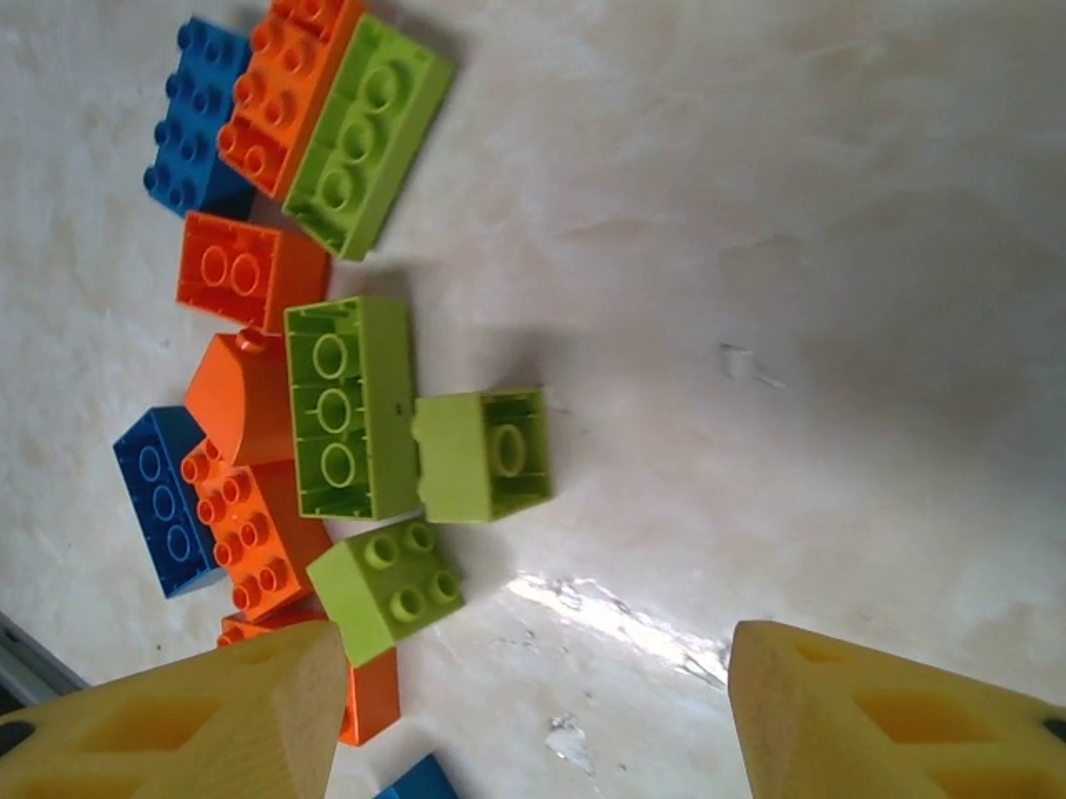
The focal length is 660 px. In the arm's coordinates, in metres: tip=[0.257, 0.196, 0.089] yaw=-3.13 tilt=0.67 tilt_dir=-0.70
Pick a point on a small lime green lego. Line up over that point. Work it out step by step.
Small lime green lego: at (350, 345)
Going straight down, the gripper lands at: (700, 540)
Offset right in the picture ≈ -0.095 m
Offset up in the picture ≈ 0.050 m
Picture right, in the arm's axes = (cos(yaw), sin(yaw)) = (cos(-3.13), sin(-3.13)) = (-1.000, -0.012)
Picture up, in the arm's axes = (-sin(yaw), cos(yaw)) = (0.012, -1.000)
Move = offset right * picture right + offset up * picture up = -0.095 * (-1.000, -0.012) + 0.050 * (0.012, -1.000) = (0.096, -0.049) m
Goal = tip + move = (0.257, 0.196) + (0.096, -0.049) = (0.353, 0.147) m
Length of the move = sqrt(0.096^2 + (-0.049)^2) = 0.108 m
Lined up to begin with (within 0.02 m)? 0.108 >= 0.02, so no
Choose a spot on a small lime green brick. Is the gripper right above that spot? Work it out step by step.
Small lime green brick: at (387, 583)
Going straight down, the gripper lands at: (700, 540)
Offset right in the picture ≈ -0.079 m
Offset up in the picture ≈ -0.015 m
Picture right, in the arm's axes = (cos(yaw), sin(yaw)) = (cos(-3.13), sin(-3.13)) = (-1.000, -0.012)
Picture up, in the arm's axes = (-sin(yaw), cos(yaw)) = (0.012, -1.000)
Move = offset right * picture right + offset up * picture up = -0.079 * (-1.000, -0.012) + (-0.015) * (0.012, -1.000) = (0.079, 0.016) m
Goal = tip + move = (0.257, 0.196) + (0.079, 0.016) = (0.336, 0.212) m
Length of the move = sqrt(0.079^2 + 0.016^2) = 0.081 m
Lined up (within 0.02 m)? 0.081 >= 0.02, so no
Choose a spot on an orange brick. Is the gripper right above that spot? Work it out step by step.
Orange brick: at (302, 37)
Going straight down, the gripper lands at: (700, 540)
Offset right in the picture ≈ -0.111 m
Offset up in the picture ≈ 0.142 m
Picture right, in the arm's axes = (cos(yaw), sin(yaw)) = (cos(-3.13), sin(-3.13)) = (-1.000, -0.012)
Picture up, in the arm's axes = (-sin(yaw), cos(yaw)) = (0.012, -1.000)
Move = offset right * picture right + offset up * picture up = -0.111 * (-1.000, -0.012) + 0.142 * (0.012, -1.000) = (0.113, -0.141) m
Goal = tip + move = (0.257, 0.196) + (0.113, -0.141) = (0.370, 0.055) m
Length of the move = sqrt(0.113^2 + (-0.141)^2) = 0.181 m
Lined up (within 0.02 m)? 0.181 >= 0.02, so no
